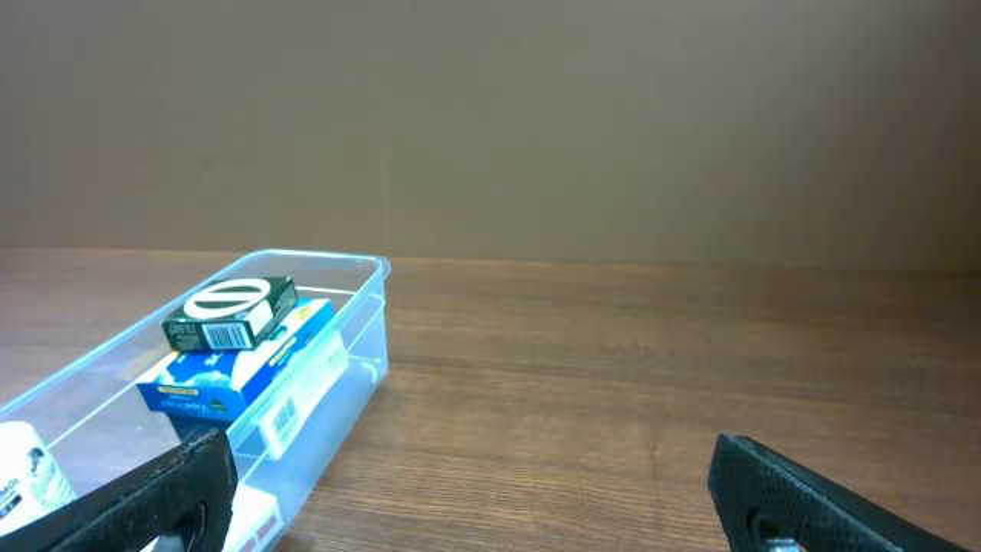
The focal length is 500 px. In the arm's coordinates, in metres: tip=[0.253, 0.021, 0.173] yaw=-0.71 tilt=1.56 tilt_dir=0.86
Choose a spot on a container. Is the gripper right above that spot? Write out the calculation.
Container: pixel (83, 408)
Going straight down, the gripper lands: below the picture
Error right in the picture ≈ -0.237 m
Error up in the picture ≈ 0.153 m
Picture right, in the arm's axes = (cos(yaw), sin(yaw)) = (cos(-0.71), sin(-0.71)) = (0.758, -0.652)
Picture up, in the arm's axes = (-sin(yaw), cos(yaw)) = (0.652, 0.758)
Move = error right · picture right + error up · picture up = -0.237 · (0.758, -0.652) + 0.153 · (0.652, 0.758) = (-0.080, 0.270) m
Target = tip + move = (0.253, 0.021) + (-0.080, 0.270) = (0.173, 0.291) m
Distance to move = √((-0.080)² + 0.270²) = 0.282 m
Lined up (within 0.02 m)? 0.282 ≥ 0.02, so no
